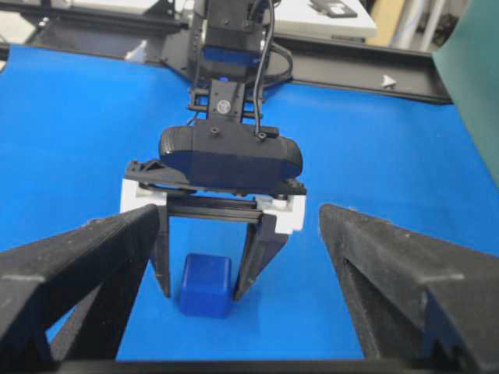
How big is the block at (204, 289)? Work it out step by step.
True size ≈ 5.3 cm
Endpoints: (202, 316), (207, 254)
Size in the image = √((207 − 202)² + (316 − 254)²) = 62 px
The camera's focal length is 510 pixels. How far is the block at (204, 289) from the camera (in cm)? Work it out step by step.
Distance = focal length × true size ÷ size in the image = 510 × 5.3 ÷ 62 = 43.6 cm
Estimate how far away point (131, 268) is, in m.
0.135
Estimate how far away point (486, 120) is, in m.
0.699
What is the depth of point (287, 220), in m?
0.366
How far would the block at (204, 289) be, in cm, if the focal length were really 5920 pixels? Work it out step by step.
Distance = focal length × true size ÷ size in the image = 5920 × 5.3 ÷ 62 = 506.1 cm
